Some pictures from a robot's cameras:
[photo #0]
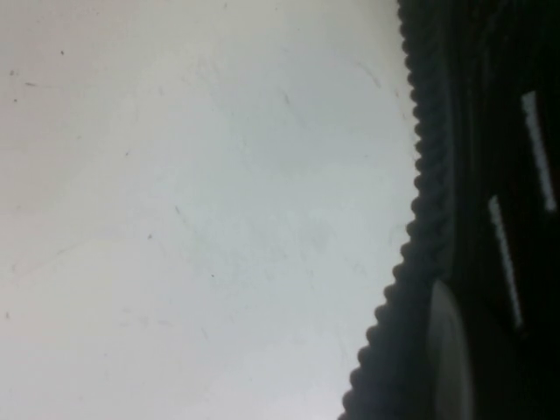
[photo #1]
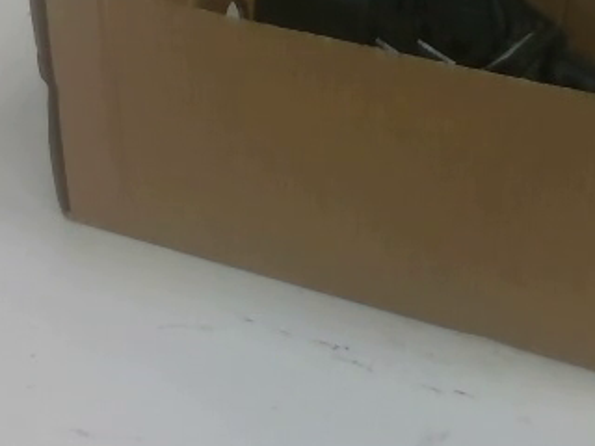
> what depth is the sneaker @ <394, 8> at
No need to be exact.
55 cm.
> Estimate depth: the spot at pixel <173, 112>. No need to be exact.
48 cm.
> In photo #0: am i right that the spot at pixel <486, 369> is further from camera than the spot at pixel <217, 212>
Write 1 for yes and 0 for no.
0
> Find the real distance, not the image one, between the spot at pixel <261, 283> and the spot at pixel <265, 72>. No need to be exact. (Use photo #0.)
15 cm.
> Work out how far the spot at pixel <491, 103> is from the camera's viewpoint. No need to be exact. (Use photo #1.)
41 cm.
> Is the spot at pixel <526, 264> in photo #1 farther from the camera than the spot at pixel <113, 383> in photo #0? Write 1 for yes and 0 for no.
1
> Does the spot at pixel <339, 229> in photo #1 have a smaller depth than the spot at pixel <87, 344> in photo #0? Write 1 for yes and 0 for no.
0
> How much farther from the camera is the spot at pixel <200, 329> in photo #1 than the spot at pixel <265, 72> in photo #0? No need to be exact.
10 cm.
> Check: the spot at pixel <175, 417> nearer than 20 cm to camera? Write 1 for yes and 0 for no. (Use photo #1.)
0
